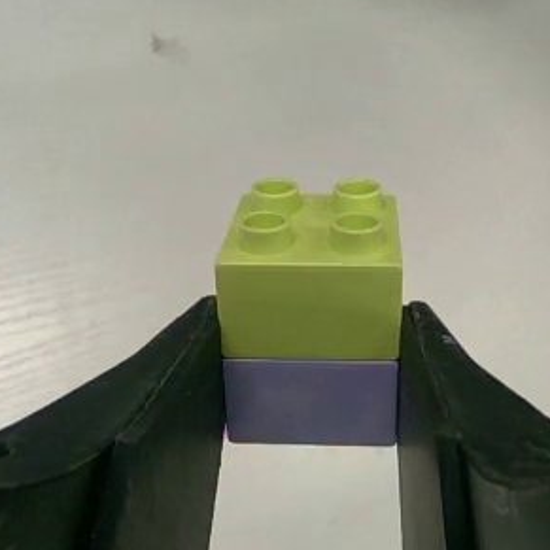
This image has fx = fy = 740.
| the glossy lime brick at pixel 307,263 measured width (cm) | 3 |
| viewer distance to the purple brick at pixel 280,401 (cm) | 13 |
| the glossy lime brick at pixel 307,263 z-depth (cm) | 12 |
